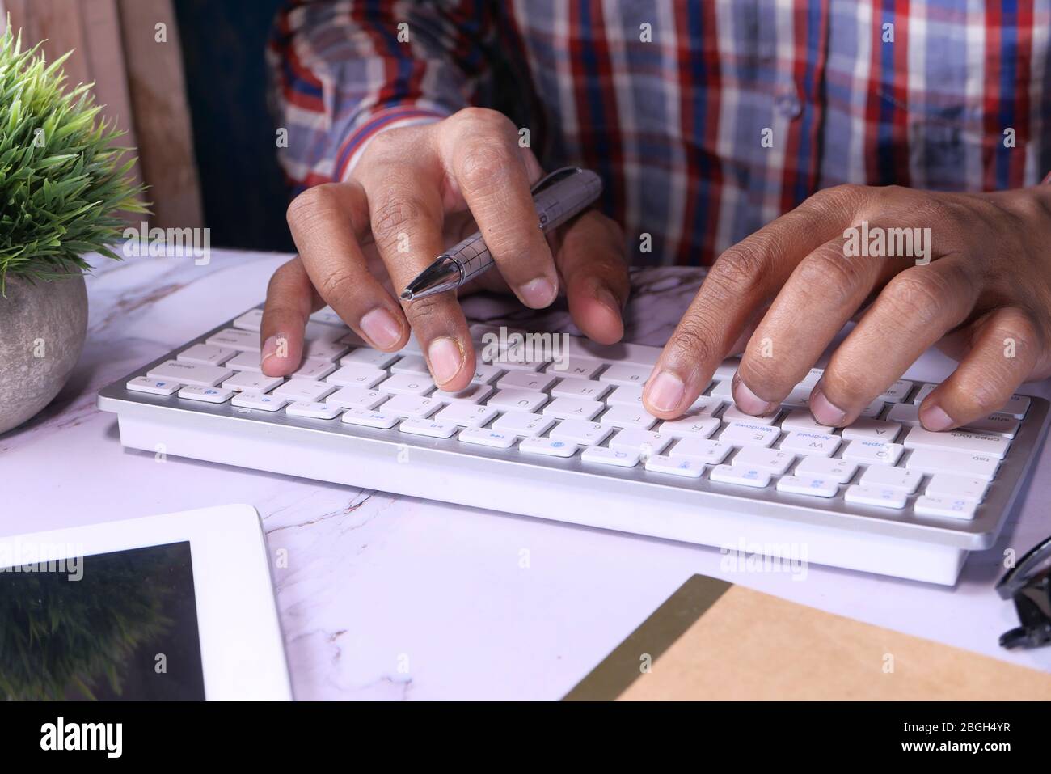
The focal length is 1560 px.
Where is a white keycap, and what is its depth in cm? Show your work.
Pixel: (957, 441)
Edges: (905, 437), (1009, 446)
Apparent size = √((1009 − 905)² + (446 − 437)²) = 104 px
Real size ≈ 2.8 cm
Depth = focal length × real size ÷ apparent size = 1560 × 2.8 ÷ 104 = 42.0 cm
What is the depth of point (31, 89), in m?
0.448
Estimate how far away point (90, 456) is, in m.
0.463
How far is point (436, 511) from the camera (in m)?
0.428
